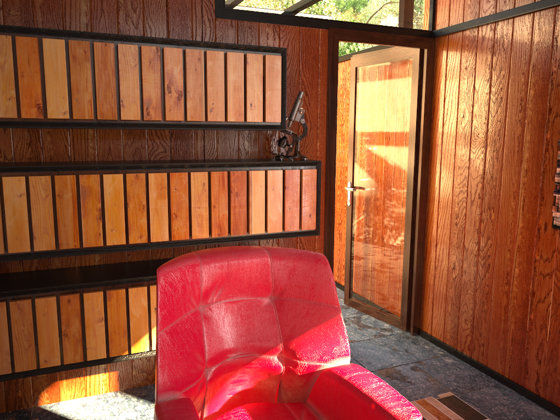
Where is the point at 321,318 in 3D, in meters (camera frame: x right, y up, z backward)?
(0.13, -0.34, -1.54)

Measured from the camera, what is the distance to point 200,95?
2177 millimetres

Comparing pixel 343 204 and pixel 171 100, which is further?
pixel 343 204

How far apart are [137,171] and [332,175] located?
1173 mm

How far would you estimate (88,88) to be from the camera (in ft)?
6.54

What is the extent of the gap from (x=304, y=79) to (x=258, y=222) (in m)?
0.89

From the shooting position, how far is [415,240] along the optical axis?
10.5 ft

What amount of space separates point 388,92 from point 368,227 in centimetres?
97

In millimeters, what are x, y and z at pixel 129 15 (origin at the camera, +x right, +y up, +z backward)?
(-714, 924, -2305)

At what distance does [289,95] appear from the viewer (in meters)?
2.68

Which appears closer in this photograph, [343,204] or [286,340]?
[286,340]

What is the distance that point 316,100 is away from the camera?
275cm

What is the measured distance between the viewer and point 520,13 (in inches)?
94.8

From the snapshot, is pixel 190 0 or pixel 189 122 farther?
pixel 190 0

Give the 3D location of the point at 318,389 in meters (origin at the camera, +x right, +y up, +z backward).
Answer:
(0.12, -0.56, -1.51)

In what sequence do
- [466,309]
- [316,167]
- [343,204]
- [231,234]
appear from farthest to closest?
[343,204] > [466,309] > [316,167] > [231,234]

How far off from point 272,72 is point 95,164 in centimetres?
91

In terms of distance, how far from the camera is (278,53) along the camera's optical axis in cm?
232

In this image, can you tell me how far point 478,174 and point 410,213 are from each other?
58cm

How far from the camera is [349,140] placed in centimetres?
367

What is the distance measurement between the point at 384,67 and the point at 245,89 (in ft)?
4.66

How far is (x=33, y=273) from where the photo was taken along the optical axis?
2.25 metres

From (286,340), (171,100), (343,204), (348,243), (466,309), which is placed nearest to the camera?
(286,340)
